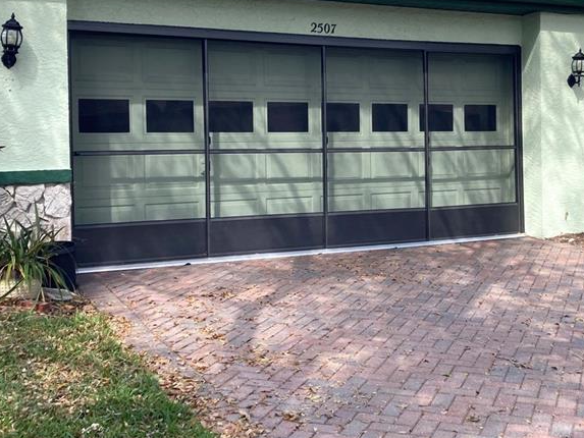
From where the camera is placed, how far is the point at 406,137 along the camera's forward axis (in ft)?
29.4

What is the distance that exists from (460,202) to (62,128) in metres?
5.31

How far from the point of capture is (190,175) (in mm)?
8114

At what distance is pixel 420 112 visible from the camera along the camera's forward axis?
893cm

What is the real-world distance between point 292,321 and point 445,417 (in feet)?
6.63

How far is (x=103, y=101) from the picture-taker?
767 centimetres

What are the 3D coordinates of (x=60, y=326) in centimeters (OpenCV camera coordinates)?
(-175, 80, 534)

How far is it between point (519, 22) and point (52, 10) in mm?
6086

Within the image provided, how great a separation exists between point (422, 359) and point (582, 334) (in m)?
1.41

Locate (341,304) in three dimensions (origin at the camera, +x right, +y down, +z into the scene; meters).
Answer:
(0.46, 0.76, 5.96)

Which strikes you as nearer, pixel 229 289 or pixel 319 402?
pixel 319 402

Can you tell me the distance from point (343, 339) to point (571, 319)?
6.49ft

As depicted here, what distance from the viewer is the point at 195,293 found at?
253 inches

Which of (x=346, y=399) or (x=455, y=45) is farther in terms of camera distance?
(x=455, y=45)

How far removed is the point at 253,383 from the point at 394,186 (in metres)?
5.20

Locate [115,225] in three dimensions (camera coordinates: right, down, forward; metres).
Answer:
(-1.99, 0.05, 7.78)

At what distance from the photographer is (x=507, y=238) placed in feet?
29.6

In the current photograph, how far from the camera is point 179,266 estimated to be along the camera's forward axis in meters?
7.74

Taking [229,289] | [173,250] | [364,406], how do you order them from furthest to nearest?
[173,250]
[229,289]
[364,406]

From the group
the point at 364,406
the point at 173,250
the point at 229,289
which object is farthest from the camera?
the point at 173,250

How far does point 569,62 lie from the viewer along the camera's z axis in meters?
8.67

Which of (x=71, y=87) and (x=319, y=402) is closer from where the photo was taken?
(x=319, y=402)

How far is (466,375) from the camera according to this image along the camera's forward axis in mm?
4257
